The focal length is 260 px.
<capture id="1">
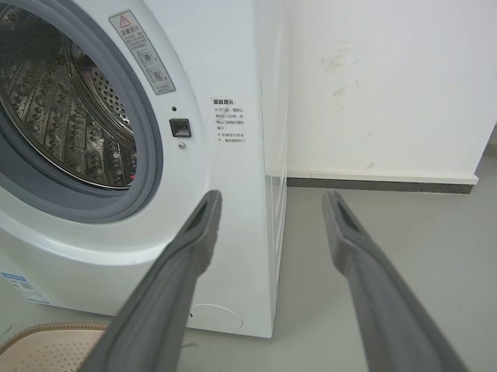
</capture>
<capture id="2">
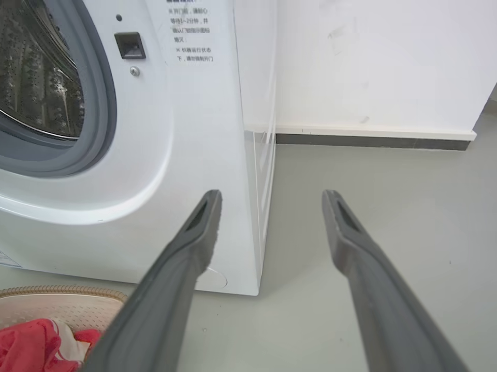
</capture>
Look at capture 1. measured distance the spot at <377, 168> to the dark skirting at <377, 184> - 6.9 centimetres
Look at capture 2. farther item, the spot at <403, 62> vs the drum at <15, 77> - the spot at <403, 62>
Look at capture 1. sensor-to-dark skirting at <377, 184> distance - 94.0 centimetres
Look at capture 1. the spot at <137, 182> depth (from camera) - 36.3 centimetres
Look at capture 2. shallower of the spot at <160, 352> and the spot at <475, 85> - the spot at <160, 352>
